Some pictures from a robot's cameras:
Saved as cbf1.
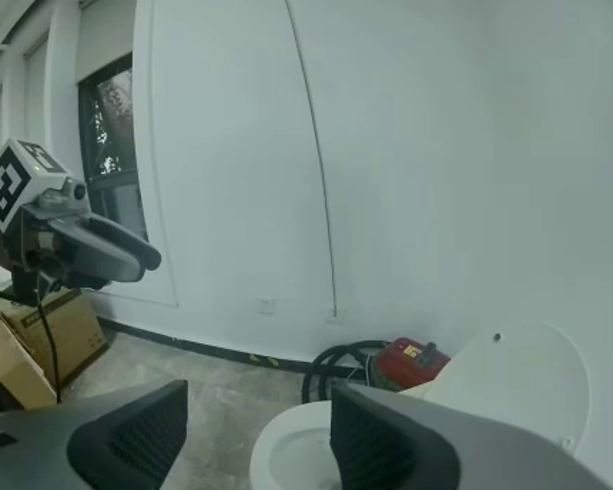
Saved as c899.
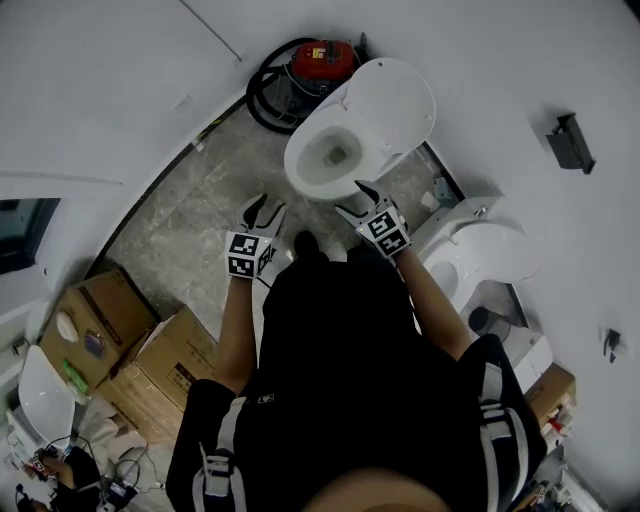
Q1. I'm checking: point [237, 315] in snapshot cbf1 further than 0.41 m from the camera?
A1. yes

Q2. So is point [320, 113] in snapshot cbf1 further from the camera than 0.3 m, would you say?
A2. yes

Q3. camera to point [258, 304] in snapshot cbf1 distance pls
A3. It's about 0.99 m away.

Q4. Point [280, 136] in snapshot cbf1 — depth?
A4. Approximately 0.80 m.

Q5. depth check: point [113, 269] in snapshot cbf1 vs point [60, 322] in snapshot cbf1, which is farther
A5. Point [60, 322] in snapshot cbf1 sits farther back.

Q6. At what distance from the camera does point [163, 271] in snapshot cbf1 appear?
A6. The camera is 0.95 m from point [163, 271] in snapshot cbf1.

